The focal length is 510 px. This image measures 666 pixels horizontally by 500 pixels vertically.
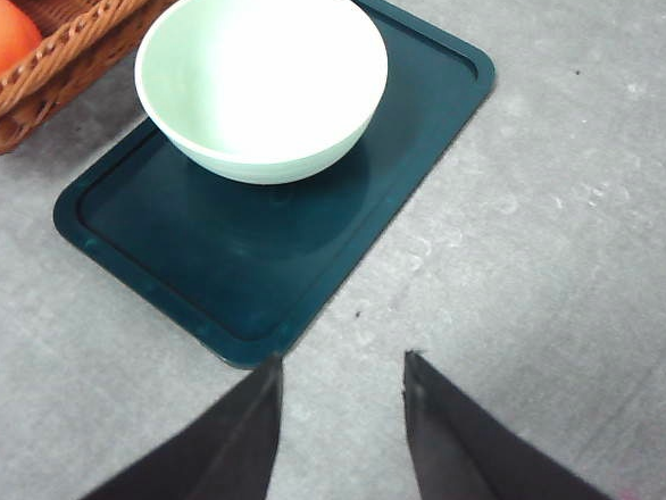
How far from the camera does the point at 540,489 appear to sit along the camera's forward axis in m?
0.071

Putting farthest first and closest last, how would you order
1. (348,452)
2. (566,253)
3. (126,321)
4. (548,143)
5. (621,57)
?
(621,57) → (548,143) → (566,253) → (126,321) → (348,452)

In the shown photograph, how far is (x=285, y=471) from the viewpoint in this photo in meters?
0.250

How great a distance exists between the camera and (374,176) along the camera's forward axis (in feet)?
1.042

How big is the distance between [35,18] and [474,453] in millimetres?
410

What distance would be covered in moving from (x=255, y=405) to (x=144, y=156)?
0.259m

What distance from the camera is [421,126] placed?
335 mm

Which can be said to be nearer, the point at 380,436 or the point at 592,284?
the point at 380,436

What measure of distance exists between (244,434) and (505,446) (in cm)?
4.3

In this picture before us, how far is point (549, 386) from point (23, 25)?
0.356 m

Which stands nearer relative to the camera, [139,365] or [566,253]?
[139,365]

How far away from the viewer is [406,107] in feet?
1.119

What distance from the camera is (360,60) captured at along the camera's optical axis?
0.971ft

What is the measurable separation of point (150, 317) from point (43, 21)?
23.4 centimetres

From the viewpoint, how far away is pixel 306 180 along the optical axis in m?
0.316

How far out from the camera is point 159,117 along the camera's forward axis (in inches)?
10.24

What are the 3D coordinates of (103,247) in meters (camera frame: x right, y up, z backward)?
(-0.127, 0.002, -0.289)

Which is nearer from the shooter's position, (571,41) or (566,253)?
(566,253)

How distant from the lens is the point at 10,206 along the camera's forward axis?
306 millimetres

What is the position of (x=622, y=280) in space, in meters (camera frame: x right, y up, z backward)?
(0.167, -0.017, -0.295)

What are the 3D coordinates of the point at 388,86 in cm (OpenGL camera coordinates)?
(3.7, 11.1, -34.8)

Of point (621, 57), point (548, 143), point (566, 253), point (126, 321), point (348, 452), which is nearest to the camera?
point (348, 452)

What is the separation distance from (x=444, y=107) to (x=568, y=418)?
0.666 ft
